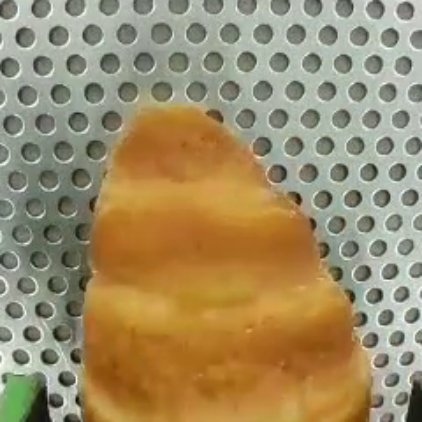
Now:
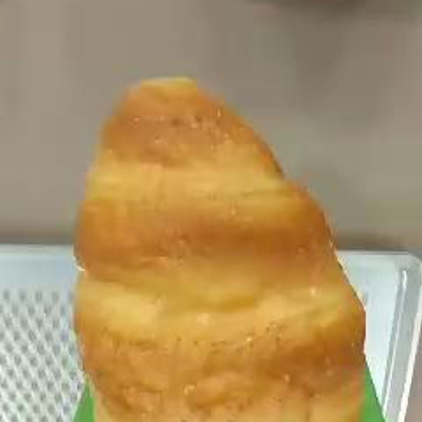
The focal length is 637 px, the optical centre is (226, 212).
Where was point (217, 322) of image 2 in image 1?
moved
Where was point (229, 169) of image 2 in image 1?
moved
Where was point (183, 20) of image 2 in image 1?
out of view
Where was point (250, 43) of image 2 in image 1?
out of view
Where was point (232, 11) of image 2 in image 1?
out of view
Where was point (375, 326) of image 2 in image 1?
out of view
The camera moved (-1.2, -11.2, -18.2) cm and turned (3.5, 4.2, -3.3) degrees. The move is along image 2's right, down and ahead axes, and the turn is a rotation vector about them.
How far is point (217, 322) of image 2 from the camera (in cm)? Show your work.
Same point in image 1: it moved, so can't triangulate
Estimated depth ≈ 9.8 cm
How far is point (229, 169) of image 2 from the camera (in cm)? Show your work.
Same point in image 1: it moved, so can't triangulate
Estimated depth ≈ 10.4 cm
